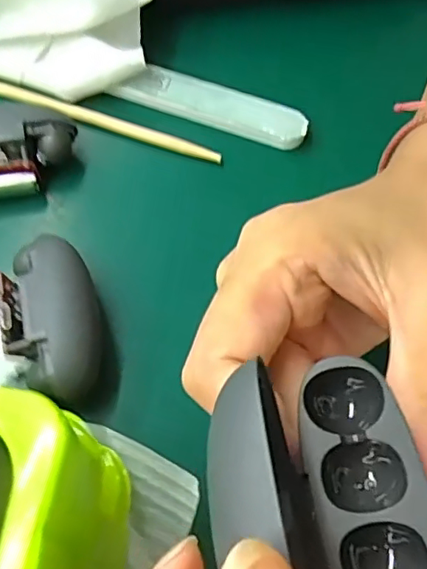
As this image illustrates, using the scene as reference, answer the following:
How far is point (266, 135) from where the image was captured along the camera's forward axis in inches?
10.70

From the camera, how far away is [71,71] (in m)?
0.272

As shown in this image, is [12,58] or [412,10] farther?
[412,10]

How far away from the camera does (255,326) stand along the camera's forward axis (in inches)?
5.68

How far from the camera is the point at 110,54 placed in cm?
26.8

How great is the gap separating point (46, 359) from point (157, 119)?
141mm

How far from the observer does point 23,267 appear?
21.7 centimetres

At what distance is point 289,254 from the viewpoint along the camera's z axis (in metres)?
0.149

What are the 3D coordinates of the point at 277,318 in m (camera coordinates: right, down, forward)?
(0.016, 0.008, 0.148)

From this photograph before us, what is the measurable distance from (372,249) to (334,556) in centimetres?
7.7

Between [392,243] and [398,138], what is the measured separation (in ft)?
0.274

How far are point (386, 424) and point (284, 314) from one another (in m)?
0.037

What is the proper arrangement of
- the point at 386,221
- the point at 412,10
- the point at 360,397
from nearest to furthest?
the point at 360,397
the point at 386,221
the point at 412,10

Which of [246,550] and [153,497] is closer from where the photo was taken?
[246,550]

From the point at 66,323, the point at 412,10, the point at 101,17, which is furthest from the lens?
the point at 412,10

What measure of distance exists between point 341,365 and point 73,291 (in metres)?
0.115

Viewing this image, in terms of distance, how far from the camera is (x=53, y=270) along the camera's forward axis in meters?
0.214

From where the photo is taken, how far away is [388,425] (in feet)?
0.414

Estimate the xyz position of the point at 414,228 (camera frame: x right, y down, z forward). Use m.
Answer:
(0.055, -0.015, 0.163)

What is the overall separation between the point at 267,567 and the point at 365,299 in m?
0.083

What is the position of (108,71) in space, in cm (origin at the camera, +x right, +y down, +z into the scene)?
(-5.0, -10.2, 26.9)

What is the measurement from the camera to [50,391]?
0.647 ft

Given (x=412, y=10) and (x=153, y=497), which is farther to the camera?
(x=412, y=10)
